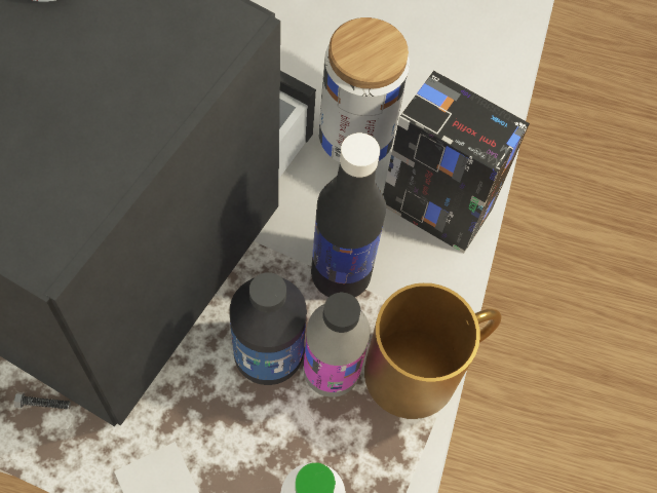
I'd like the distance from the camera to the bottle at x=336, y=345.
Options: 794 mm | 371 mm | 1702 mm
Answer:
794 mm
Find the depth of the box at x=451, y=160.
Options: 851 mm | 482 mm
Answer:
851 mm
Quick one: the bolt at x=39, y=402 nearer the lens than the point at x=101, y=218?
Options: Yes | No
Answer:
No
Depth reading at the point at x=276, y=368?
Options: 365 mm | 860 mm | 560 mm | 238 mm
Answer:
860 mm
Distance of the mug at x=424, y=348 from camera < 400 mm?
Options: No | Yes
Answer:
No
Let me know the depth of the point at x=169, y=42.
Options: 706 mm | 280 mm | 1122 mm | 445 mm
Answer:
706 mm
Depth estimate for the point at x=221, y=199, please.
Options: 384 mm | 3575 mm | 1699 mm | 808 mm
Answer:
808 mm
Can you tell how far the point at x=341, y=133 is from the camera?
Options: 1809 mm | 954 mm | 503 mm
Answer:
954 mm
